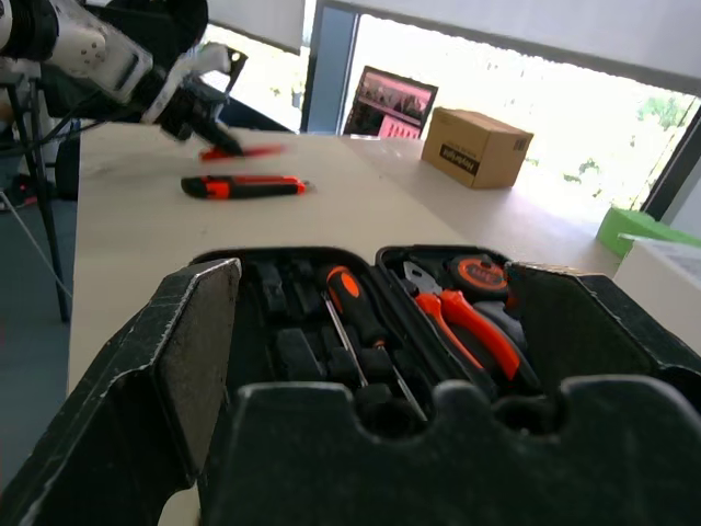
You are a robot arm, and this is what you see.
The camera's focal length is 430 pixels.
the spot at pixel x=491, y=379 camera depth: 27.3 cm
the spot at pixel x=386, y=285 / the spot at pixel x=320, y=194 distance: 22.4 cm
dist the spot at pixel x=306, y=438 to the spot at pixel x=366, y=115: 114.7 cm
viewer distance to the spot at pixel x=320, y=194: 52.6 cm
the spot at pixel x=363, y=175 depth from viewpoint: 62.1 cm
